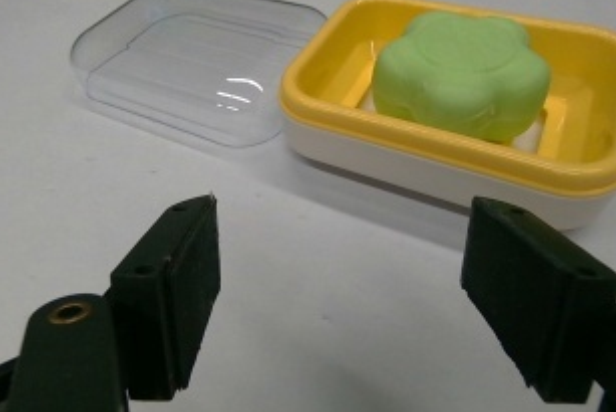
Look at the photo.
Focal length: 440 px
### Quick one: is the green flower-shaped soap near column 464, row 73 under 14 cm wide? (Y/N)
Y.

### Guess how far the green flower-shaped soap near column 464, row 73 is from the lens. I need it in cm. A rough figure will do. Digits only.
15

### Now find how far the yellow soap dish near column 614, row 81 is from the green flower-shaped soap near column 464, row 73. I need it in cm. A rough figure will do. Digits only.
7

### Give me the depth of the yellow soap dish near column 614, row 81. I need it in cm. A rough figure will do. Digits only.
17

